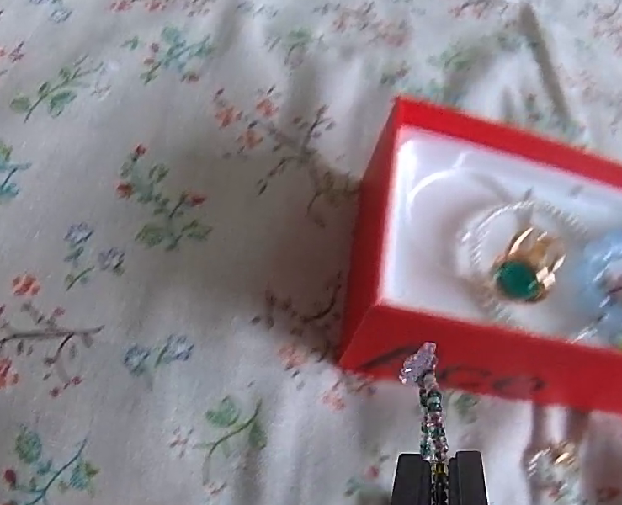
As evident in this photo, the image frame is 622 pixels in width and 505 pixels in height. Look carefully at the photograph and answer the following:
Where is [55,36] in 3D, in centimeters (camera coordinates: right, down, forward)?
(-13.1, -10.6, 27.5)

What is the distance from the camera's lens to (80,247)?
226 mm

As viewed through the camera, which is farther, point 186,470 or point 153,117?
point 153,117

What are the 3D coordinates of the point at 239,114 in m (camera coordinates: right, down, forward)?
(-0.034, -0.063, 0.277)

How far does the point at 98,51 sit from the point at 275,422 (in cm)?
19.1

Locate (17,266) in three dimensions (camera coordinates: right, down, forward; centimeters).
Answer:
(-11.3, 0.3, 21.6)

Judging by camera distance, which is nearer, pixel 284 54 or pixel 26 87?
pixel 26 87

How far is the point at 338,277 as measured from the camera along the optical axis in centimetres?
25.0

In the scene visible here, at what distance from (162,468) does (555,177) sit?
19.3cm

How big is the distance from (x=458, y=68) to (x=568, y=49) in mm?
108

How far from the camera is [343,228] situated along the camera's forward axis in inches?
10.28

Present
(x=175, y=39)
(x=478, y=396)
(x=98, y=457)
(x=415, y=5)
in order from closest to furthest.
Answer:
1. (x=98, y=457)
2. (x=478, y=396)
3. (x=175, y=39)
4. (x=415, y=5)

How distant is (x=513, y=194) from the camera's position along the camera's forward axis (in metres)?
0.247

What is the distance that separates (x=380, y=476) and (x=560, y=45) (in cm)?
31.3

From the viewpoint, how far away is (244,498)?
7.73 inches

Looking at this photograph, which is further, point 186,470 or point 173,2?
point 173,2

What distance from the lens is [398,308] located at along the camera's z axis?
0.608ft

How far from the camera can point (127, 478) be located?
0.188m

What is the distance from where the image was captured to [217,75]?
0.285m

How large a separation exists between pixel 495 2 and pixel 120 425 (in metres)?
0.363

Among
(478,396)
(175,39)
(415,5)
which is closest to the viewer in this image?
(478,396)

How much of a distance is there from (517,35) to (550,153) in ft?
0.594

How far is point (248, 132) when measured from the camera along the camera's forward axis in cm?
27.2
